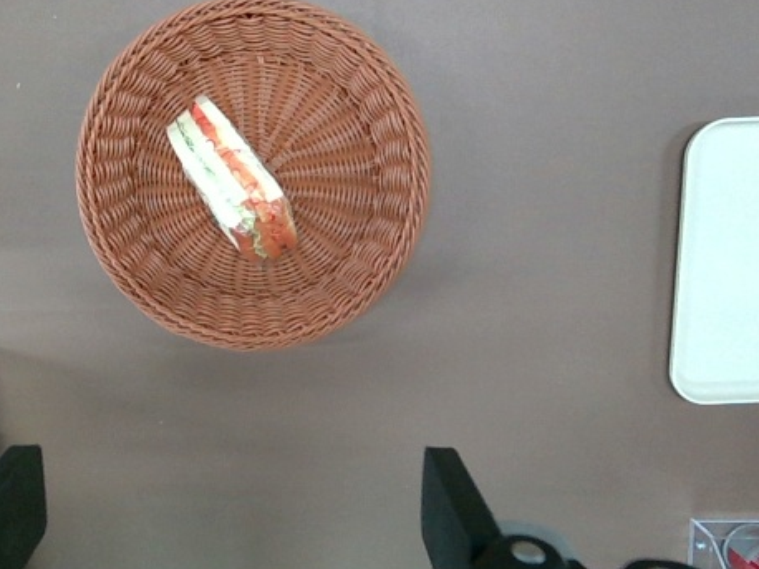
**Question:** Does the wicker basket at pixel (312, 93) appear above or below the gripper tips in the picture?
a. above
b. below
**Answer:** a

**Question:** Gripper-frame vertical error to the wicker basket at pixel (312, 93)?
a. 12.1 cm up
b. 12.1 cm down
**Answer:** a

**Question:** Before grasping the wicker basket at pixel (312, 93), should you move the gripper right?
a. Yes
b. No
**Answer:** a

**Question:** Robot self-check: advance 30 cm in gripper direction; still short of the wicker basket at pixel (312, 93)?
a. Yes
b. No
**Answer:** a

